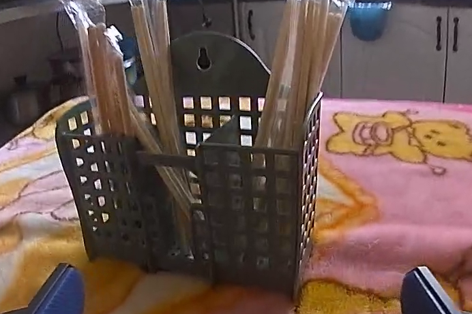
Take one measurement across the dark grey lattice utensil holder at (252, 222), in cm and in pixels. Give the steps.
Real size ≈ 17.6 cm
Edges: (170, 270), (208, 32)
Size in the image = sqrt((208 - 170)^2 + (270 - 32)^2) = 241 px
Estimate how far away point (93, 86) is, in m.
0.24
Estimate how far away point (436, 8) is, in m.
1.32
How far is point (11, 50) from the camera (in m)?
1.17
